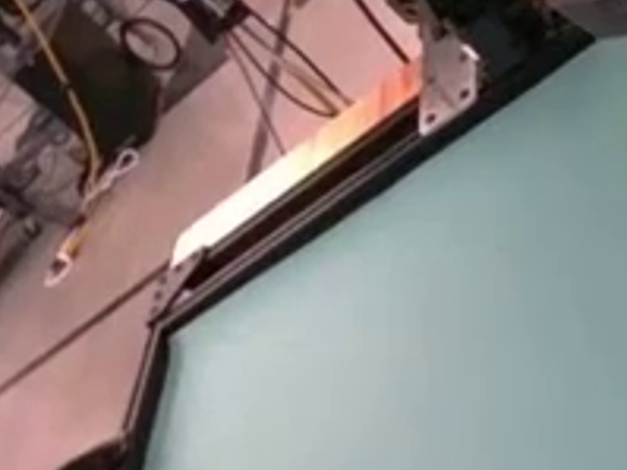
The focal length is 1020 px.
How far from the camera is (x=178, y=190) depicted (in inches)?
152.44

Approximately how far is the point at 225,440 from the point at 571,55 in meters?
0.349

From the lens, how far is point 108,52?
448.1 centimetres

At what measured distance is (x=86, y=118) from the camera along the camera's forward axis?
14.480 ft

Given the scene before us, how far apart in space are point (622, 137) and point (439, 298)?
144 millimetres

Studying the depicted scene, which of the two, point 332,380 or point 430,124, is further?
point 430,124

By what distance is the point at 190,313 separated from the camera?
859 millimetres

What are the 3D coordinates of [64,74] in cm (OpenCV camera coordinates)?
(-94.3, -60.9, 436.0)

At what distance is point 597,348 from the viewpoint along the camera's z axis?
0.483m

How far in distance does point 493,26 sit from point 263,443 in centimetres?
31.5

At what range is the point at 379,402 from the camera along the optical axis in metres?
0.589

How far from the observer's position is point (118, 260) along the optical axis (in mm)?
3864

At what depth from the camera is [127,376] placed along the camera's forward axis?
314.4 centimetres

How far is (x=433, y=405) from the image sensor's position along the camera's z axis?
552 mm

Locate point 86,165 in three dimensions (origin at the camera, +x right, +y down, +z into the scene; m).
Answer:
(-0.912, -0.268, 4.556)

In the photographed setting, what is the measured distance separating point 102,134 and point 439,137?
3840mm

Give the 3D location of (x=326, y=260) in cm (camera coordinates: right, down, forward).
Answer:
(1.1, 1.9, 75.8)

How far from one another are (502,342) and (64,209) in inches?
167.32

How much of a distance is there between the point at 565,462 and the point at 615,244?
0.133 m
